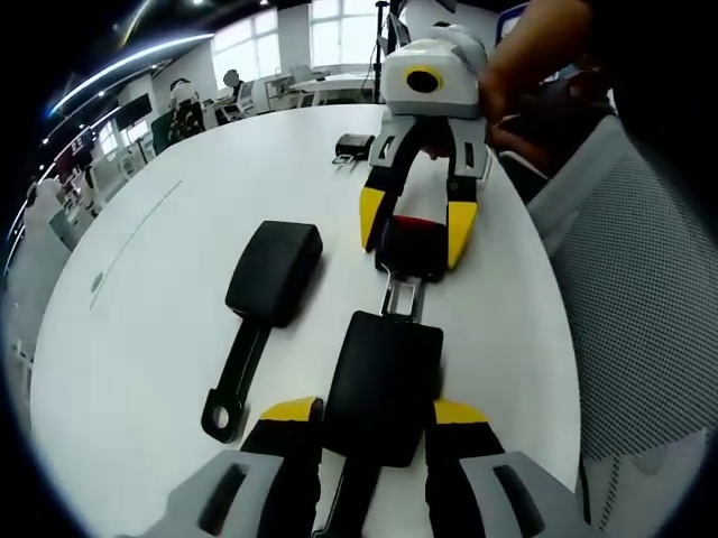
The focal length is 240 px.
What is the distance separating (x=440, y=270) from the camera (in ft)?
0.533

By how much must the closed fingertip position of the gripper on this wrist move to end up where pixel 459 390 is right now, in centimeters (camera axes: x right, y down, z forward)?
(4.9, 0.4, 0.9)

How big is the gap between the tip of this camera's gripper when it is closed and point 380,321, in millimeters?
41

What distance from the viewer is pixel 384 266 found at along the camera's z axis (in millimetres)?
164

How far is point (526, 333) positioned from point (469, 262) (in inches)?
2.85

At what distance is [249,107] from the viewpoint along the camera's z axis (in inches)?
108.83

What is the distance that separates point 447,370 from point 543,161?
833 mm

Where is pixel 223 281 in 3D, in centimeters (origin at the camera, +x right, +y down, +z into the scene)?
(-12.0, -0.3, 16.8)

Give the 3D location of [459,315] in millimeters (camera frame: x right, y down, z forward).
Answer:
(60, 20, 153)

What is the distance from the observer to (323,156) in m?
0.290

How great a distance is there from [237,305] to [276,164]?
0.242 m

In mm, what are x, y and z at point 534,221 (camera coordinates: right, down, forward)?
(204, -80, 237)

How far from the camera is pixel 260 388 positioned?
4.85 inches

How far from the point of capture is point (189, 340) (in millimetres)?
137

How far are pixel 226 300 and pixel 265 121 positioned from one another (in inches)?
23.30

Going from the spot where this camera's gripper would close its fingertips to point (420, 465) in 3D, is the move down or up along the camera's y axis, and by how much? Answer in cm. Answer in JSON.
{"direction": "down", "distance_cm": 3.9}

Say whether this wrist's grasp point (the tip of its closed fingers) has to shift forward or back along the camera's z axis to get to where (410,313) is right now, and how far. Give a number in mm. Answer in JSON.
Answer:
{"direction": "forward", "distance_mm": 37}

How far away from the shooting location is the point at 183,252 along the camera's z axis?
188 mm

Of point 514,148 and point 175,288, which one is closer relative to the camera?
point 175,288

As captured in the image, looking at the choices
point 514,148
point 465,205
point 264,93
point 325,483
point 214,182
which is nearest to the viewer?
point 325,483

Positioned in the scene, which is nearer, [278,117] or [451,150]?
[451,150]

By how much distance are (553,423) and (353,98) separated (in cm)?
282.1

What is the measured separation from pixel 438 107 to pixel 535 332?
0.192 m

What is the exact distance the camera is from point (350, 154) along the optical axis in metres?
0.282

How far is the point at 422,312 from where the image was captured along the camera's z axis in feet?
0.508

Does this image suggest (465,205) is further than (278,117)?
No

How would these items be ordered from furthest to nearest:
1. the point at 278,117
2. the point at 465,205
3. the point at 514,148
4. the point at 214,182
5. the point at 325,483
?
the point at 514,148 > the point at 278,117 > the point at 214,182 > the point at 465,205 > the point at 325,483
